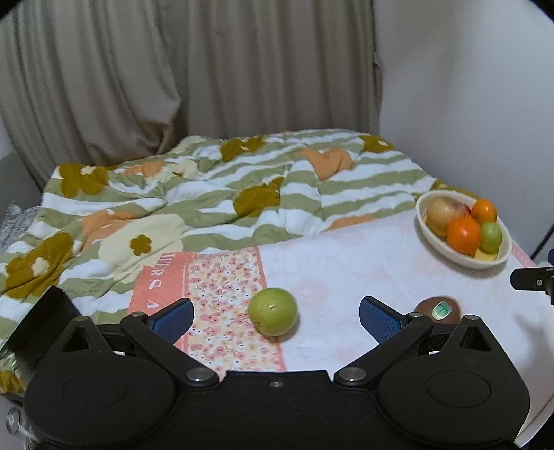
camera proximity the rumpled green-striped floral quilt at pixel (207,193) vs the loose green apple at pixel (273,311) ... loose green apple
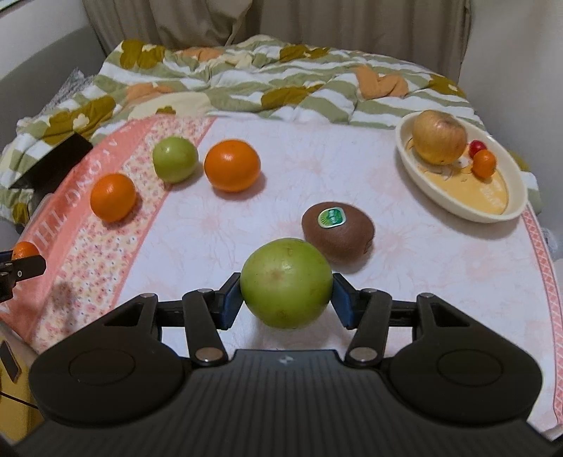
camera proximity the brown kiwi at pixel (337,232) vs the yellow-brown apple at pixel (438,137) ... brown kiwi
